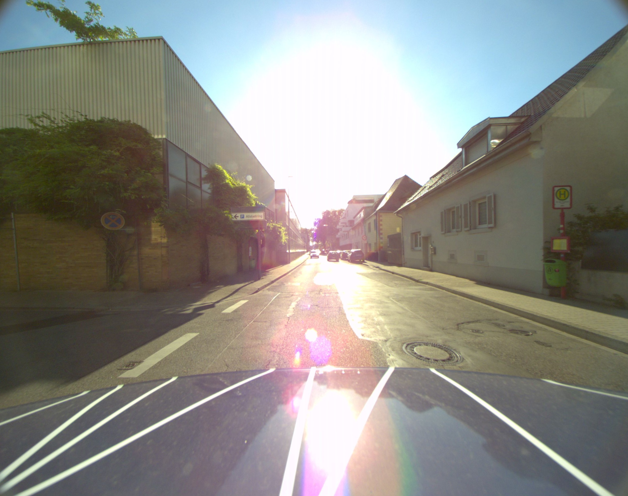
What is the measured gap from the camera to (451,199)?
11506 mm

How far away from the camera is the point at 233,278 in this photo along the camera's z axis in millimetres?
13075

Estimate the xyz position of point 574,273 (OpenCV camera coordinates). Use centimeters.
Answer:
(699, 68, 619)

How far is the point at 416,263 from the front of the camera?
1637 centimetres

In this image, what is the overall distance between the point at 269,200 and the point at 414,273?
14881 millimetres

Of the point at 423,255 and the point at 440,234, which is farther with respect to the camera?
the point at 423,255

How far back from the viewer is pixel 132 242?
8166 mm

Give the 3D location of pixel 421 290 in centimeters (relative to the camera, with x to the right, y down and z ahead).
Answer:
(416, 164, 891)

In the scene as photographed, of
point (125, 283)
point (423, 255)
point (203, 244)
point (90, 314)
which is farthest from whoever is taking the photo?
point (423, 255)

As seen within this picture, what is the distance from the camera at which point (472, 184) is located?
983 cm

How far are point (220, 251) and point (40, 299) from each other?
633 cm

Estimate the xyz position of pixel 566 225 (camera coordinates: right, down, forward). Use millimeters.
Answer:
(7343, -651, 6735)

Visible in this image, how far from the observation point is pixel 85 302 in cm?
734

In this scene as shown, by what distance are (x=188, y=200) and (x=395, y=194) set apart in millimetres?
27344

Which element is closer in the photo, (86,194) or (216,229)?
(86,194)

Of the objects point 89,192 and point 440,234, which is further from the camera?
point 440,234

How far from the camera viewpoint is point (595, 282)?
5.67 meters

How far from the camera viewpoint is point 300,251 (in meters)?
52.2

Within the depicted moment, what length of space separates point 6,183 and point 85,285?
380cm

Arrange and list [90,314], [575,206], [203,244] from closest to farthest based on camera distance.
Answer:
[90,314] < [575,206] < [203,244]

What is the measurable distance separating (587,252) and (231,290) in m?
11.1

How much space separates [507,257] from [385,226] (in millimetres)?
20689

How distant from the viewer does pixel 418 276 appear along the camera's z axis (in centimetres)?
1212
